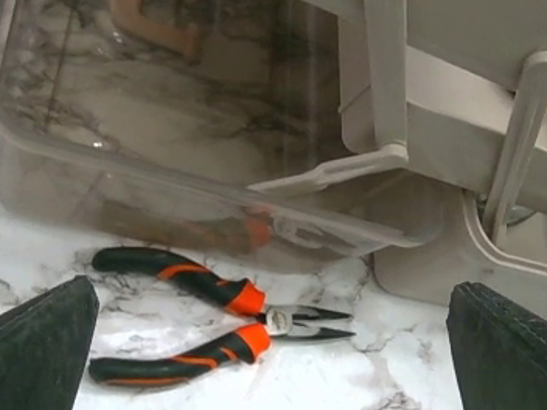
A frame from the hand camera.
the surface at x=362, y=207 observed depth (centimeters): 33.7
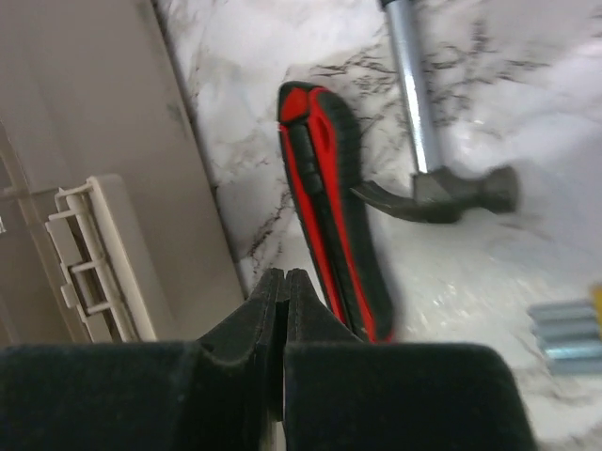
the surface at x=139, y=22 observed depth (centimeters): 22.5
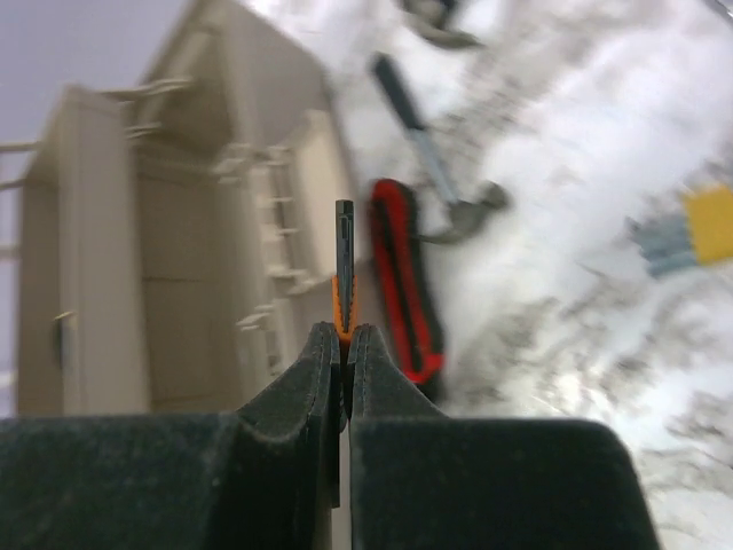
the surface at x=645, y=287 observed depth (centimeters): 21.5
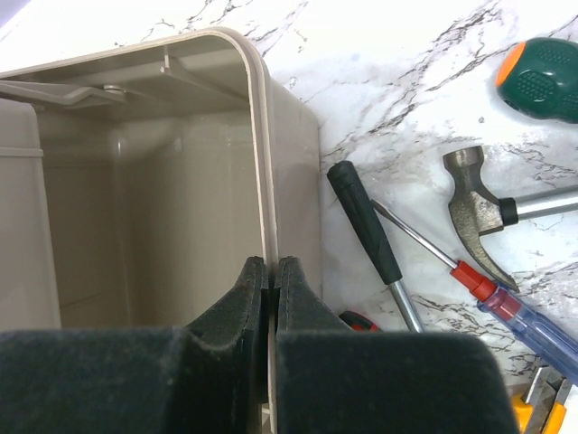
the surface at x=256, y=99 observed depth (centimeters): 12.9
